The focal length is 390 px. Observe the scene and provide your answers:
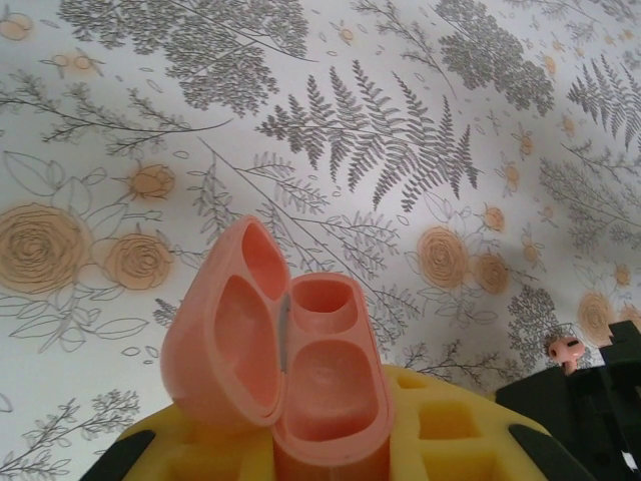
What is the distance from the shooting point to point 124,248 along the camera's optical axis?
0.18 metres

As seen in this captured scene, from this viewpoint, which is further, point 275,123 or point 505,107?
point 505,107

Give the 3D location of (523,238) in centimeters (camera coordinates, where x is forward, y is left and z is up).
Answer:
(28.2, -14.5, 0.2)

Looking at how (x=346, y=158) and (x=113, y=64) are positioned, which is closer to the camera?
(x=113, y=64)

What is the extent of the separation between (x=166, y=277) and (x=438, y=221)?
16.7cm

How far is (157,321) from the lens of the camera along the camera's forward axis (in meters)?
0.18

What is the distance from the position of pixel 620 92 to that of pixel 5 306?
507mm

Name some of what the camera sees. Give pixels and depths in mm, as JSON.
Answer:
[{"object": "matching charging case", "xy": [331, 402], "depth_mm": 71}]

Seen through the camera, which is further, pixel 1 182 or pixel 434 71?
pixel 434 71

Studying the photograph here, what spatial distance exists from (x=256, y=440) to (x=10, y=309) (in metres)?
0.15

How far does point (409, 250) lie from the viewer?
0.24 meters

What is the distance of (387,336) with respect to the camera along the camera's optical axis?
222mm

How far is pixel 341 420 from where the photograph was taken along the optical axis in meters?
0.07

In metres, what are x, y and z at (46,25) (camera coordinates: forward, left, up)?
(0.187, 0.134, 0.104)

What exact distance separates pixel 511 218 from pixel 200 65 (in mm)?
230

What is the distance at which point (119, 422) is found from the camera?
16.4cm

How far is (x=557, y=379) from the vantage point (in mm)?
195

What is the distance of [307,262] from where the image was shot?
8.40 inches
